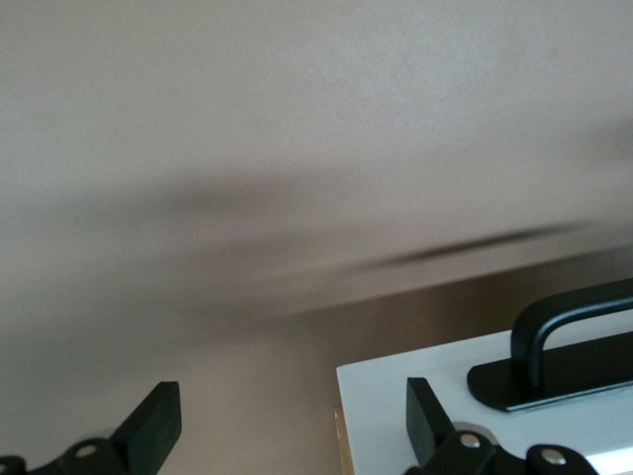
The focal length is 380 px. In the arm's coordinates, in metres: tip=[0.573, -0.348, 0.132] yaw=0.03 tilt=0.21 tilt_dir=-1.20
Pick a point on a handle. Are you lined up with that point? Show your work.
Handle: at (557, 311)
Spot straight below the gripper: (292, 270)
Error right in the image ≈ 0.110 m
Error up in the image ≈ 0.032 m (as if seen from straight overhead; perspective puts the point's pixel below the landing spot)
Image right, in the arm's axes = (cos(yaw), sin(yaw)) = (cos(0.03), sin(0.03)) = (1.000, 0.030)
Image up, in the arm's axes = (-sin(yaw), cos(yaw)) = (-0.030, 1.000)
Move = error right × image right + error up × image up = 0.110 × (1.000, 0.030) + 0.032 × (-0.030, 1.000) = (0.109, 0.035) m
New position = tip + move = (0.573, -0.348) + (0.109, 0.035) = (0.682, -0.313) m
Distance to move = √(0.109² + 0.035²) = 0.114 m
Lined up (within 0.02 m)? 0.114 ≥ 0.02, so no
